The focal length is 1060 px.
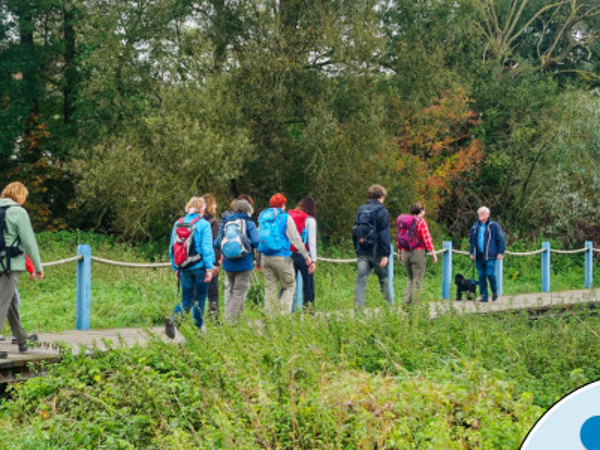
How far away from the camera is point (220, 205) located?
26.7 meters

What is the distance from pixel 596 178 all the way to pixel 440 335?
69.1 ft

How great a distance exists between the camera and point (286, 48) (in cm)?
2591

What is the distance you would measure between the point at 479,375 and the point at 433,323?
106 inches

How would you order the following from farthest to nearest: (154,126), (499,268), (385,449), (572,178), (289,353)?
1. (572,178)
2. (154,126)
3. (499,268)
4. (289,353)
5. (385,449)

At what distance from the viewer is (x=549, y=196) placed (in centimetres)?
3016

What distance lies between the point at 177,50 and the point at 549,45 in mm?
17314

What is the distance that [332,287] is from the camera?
66.2 ft

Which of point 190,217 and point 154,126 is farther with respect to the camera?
point 154,126

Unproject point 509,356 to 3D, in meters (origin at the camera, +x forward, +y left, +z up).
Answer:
(8.93, -1.70, -1.08)

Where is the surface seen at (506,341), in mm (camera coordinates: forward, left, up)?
(9226, -1733, -985)

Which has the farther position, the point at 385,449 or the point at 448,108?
the point at 448,108

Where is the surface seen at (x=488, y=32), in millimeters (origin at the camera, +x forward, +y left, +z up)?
(37790, -6528, 6737)

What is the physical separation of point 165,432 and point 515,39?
33.9 meters

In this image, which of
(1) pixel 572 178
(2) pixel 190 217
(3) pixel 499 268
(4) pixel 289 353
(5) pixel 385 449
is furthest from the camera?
(1) pixel 572 178

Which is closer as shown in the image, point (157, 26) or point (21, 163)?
point (157, 26)

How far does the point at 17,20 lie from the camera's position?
31.0m

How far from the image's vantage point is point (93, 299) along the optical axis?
18.7m

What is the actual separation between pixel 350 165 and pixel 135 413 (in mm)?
19455

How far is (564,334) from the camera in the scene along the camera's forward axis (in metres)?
9.77

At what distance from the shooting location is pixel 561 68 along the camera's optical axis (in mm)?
38810

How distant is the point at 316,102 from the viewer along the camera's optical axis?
26.1 m

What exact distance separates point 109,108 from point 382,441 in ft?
75.7
